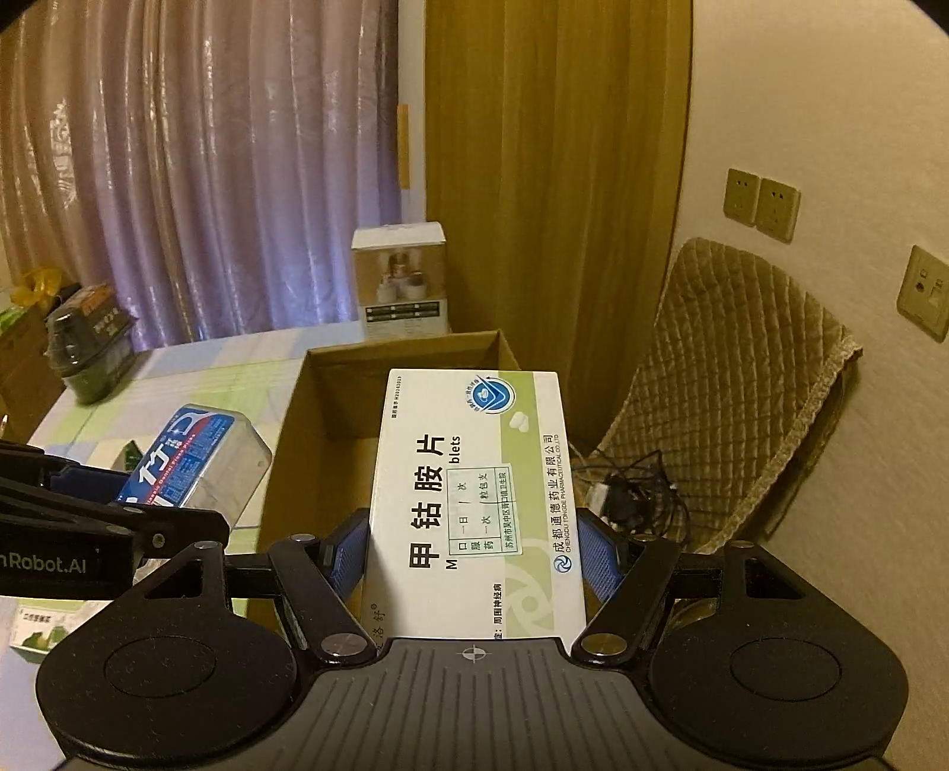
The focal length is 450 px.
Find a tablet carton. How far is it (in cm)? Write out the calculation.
Position in the image: (475, 499)
Edges: (371, 505), (574, 510)
Apparent size = √((574 - 371)² + (510 - 505)²) = 203 px
True size ≈ 6.4 cm
Distance from the camera = focal length × true size / apparent size = 450 × 6.4 / 203 = 14.2 cm
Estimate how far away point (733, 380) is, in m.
0.617
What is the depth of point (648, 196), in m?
0.753
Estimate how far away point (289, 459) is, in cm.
34.8
